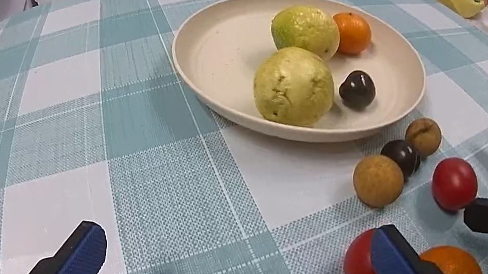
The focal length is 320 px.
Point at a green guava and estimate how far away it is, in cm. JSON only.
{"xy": [293, 83], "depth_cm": 16.6}
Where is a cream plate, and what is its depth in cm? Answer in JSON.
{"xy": [218, 48], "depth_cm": 26.2}
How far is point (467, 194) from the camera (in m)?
0.140
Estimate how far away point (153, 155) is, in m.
0.187
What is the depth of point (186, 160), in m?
0.185
